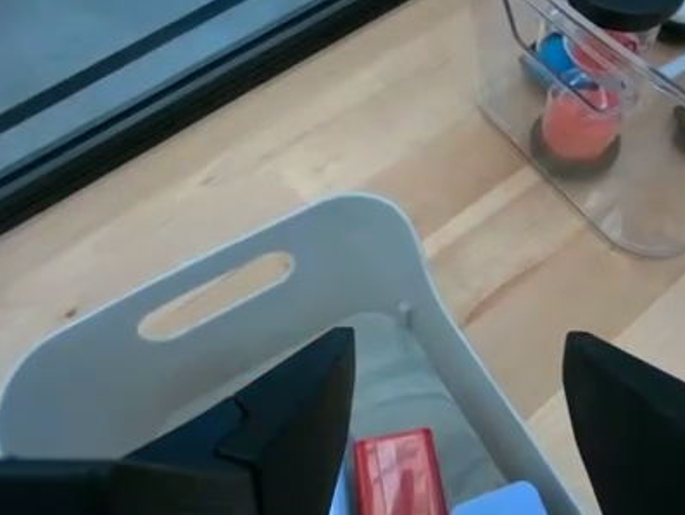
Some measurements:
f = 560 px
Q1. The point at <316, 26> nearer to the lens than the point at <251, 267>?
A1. no

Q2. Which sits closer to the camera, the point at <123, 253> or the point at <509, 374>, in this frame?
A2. point at <509, 374>

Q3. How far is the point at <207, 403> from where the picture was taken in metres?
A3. 0.247

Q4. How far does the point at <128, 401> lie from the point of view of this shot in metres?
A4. 0.220

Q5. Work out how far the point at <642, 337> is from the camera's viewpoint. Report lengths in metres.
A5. 0.234

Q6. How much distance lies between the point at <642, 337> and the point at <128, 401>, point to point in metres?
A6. 0.214

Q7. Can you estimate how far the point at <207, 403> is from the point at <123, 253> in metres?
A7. 0.096

